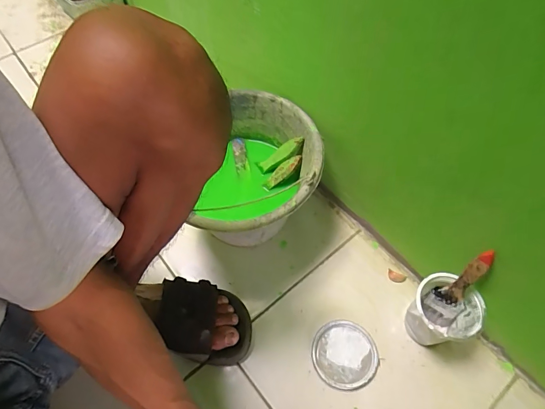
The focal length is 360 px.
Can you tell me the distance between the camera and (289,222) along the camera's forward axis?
2.197 feet

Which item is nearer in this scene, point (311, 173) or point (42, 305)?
point (42, 305)

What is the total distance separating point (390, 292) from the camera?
1.938 feet

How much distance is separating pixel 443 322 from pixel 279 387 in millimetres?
261

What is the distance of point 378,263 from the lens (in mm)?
618

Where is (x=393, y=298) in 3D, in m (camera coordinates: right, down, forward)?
(0.196, 0.152, 0.584)

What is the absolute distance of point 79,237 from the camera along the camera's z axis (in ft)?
0.869

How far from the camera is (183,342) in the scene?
1.701 ft

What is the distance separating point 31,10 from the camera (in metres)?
1.111

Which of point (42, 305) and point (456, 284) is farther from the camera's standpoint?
point (456, 284)

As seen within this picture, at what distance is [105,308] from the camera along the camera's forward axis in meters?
0.296

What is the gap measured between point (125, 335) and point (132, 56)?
0.742ft

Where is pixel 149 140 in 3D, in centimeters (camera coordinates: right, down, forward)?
(-7.7, -4.0, 22.8)

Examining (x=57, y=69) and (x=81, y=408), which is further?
(x=81, y=408)

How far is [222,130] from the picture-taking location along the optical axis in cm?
26.0

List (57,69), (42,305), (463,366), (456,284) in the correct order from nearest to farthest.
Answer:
1. (57,69)
2. (42,305)
3. (456,284)
4. (463,366)

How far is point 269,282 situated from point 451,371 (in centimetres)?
30.0

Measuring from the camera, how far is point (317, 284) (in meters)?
0.603

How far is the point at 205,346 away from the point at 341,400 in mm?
208

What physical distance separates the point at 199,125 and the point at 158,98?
3.5 centimetres

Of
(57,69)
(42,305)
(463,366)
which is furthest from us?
(463,366)

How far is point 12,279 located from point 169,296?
1.002ft

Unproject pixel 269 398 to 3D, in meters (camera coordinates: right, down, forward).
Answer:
(-0.004, 0.277, 0.519)
